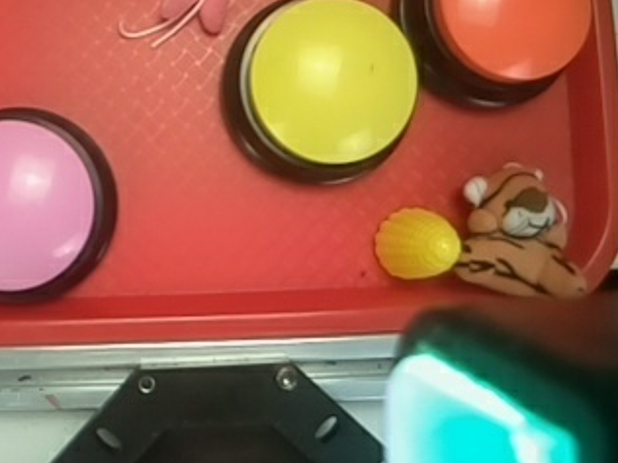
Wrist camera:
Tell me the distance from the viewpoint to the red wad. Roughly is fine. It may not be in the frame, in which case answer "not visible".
not visible
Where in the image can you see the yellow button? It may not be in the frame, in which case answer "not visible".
[329, 81]
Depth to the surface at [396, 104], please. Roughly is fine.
269 millimeters
